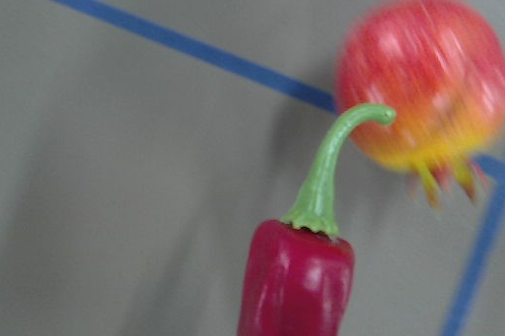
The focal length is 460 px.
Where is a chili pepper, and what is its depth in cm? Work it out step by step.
Position in the image: (299, 271)
Edges: (262, 223), (349, 245)
Size in pixels = √((349 - 262)² + (245 - 223)²) = 90 px
Actual size ≈ 2.6 cm
Distance = focal length × actual size / size in pixels = 460 × 2.6 / 90 = 13.3 cm
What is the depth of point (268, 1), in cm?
26.0
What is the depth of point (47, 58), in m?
0.27
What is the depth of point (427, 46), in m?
0.19
